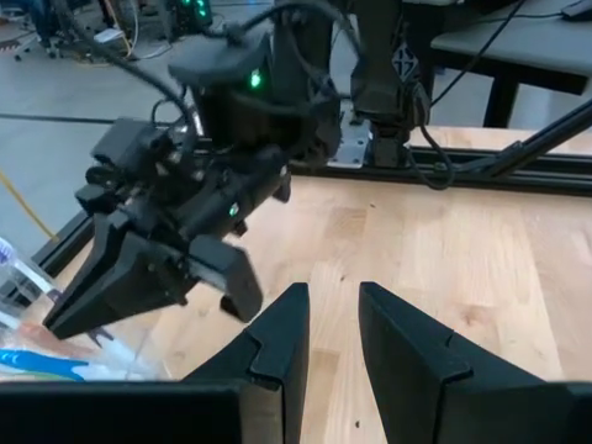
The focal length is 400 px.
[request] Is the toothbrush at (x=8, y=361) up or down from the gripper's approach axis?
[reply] down
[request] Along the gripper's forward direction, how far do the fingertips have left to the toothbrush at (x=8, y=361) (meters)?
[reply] 0.111
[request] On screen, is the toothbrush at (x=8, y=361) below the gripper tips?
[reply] yes
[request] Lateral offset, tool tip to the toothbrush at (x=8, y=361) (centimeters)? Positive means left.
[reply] 19.4
